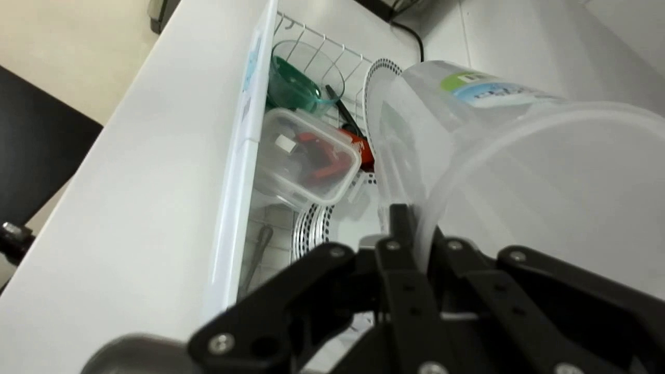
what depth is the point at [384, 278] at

10.3 cm or so.

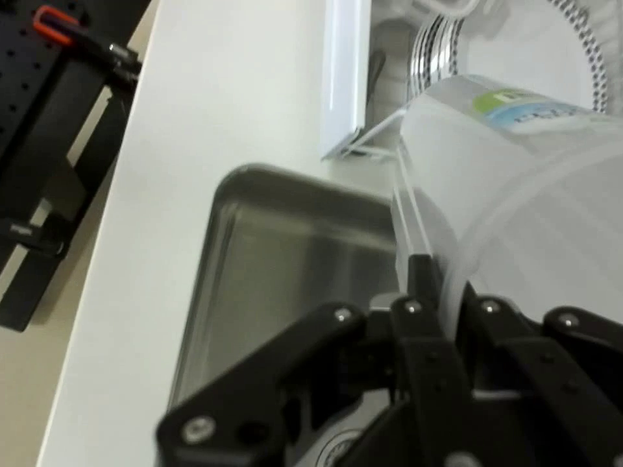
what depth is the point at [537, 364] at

9.3 cm or so.

